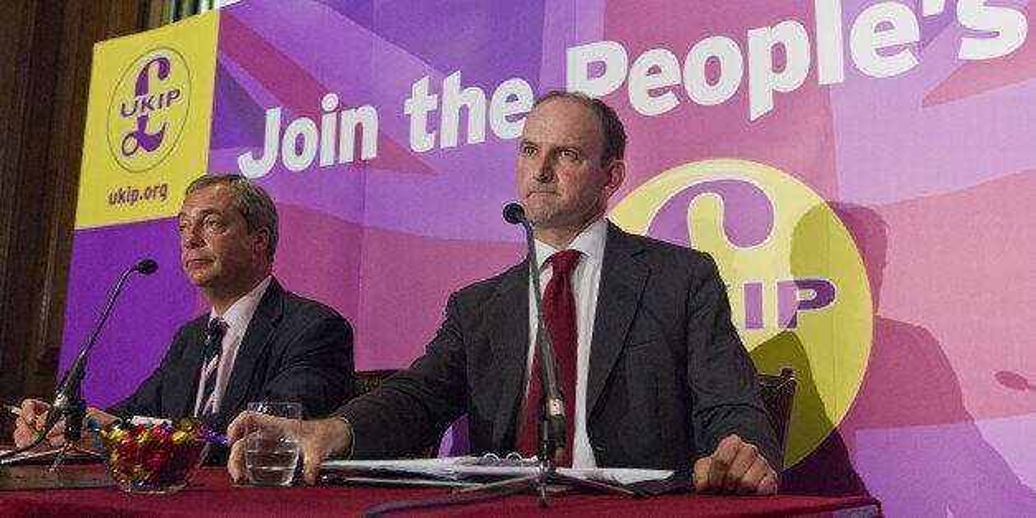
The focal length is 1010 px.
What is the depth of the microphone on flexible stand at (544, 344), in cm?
116.7
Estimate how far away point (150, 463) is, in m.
1.300
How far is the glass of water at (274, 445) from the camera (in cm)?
142.7
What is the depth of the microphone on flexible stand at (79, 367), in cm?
176.7
